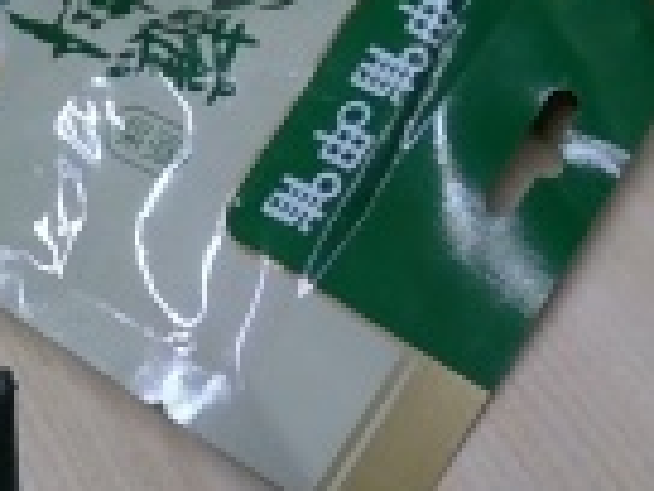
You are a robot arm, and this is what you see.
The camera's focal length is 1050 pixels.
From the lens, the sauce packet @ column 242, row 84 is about 7.2 in away.
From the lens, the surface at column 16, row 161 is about 7.5 in away.
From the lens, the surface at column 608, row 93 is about 6.8 in away.
